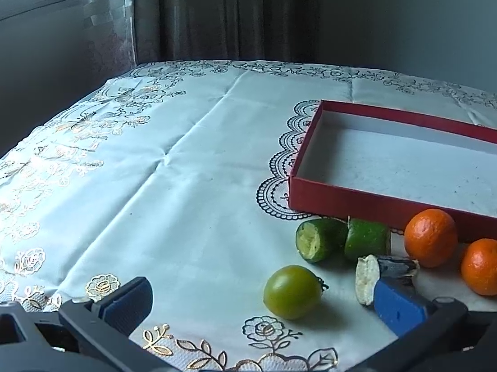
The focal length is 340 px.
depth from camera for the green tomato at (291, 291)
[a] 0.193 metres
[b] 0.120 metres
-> a
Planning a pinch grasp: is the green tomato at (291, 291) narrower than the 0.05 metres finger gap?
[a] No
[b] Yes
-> b
